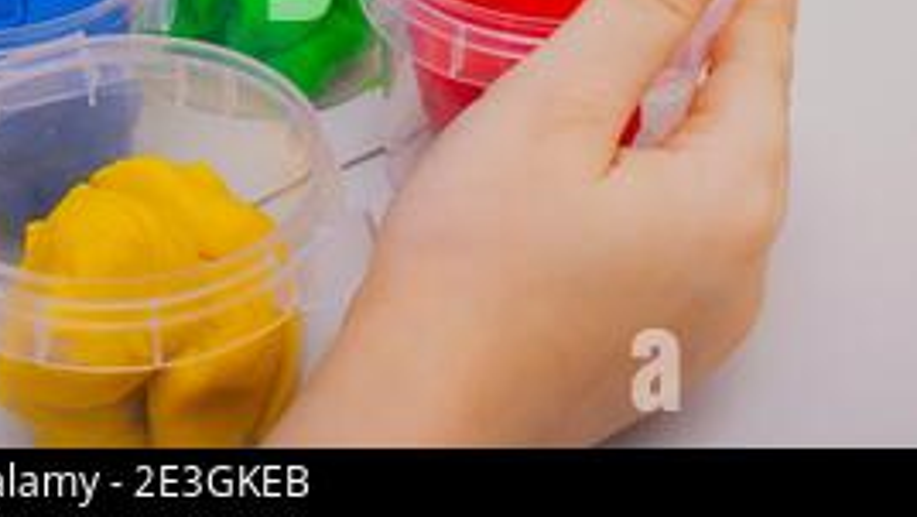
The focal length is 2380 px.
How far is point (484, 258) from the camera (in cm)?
39.1
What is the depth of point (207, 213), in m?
0.409
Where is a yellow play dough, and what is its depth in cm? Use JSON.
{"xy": [141, 354], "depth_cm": 39.1}
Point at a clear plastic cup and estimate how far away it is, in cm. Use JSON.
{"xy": [124, 320], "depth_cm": 39.0}
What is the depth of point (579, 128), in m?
0.398
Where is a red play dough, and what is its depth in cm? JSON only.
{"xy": [497, 5], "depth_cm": 44.3}
